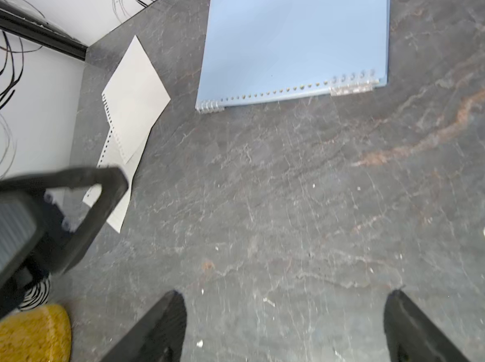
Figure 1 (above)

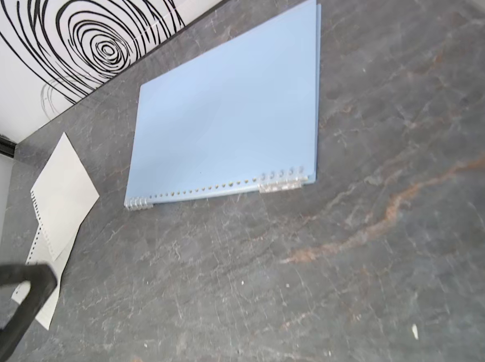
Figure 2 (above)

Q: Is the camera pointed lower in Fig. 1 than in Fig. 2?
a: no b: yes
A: b: yes
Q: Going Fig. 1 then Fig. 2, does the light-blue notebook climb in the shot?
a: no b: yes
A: a: no
